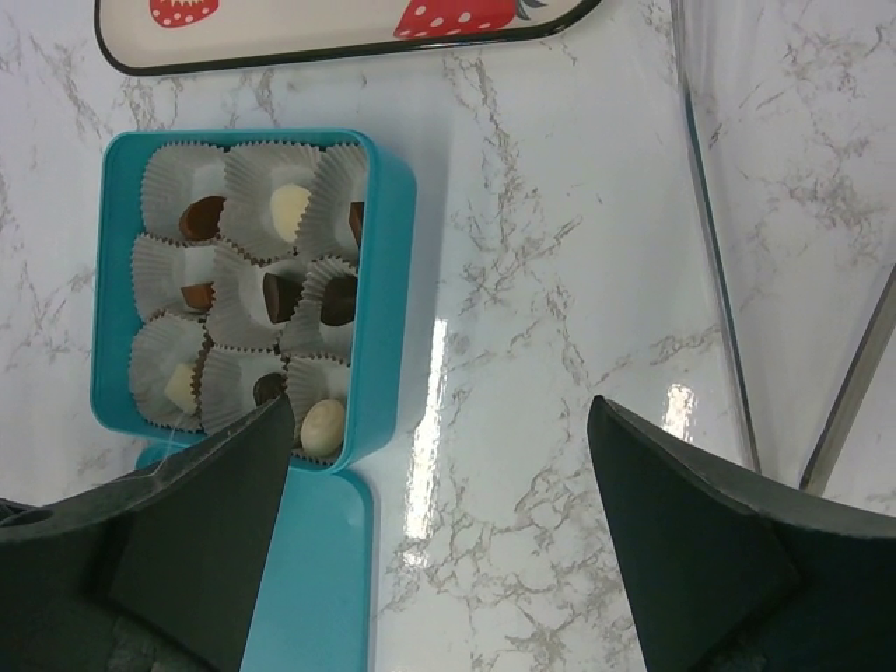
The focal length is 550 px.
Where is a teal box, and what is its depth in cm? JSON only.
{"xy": [389, 203], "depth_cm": 29.5}
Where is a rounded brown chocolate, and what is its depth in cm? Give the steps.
Location: (200, 217)
Opposite edges: (202, 199), (202, 240)
Span in pixels = 240 - 199 = 41 px
Actual span: about 2.7 cm
Distance = focal length * actual span / span in pixels = 550 * 2.7 / 41 = 36.2 cm
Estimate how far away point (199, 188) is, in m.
0.374
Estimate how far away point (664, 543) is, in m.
0.101
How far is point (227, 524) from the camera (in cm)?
10.6
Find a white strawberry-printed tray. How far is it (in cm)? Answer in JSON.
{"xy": [147, 35], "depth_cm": 38.4}
